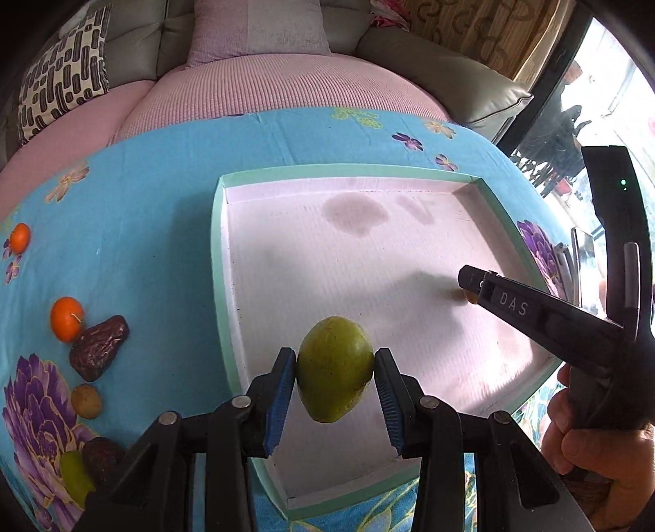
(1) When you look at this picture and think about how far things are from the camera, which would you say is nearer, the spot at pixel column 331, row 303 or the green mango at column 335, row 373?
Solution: green mango at column 335, row 373
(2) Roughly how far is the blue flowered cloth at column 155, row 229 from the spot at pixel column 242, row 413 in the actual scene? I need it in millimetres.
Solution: 186
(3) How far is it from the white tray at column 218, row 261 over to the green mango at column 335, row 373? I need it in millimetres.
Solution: 97
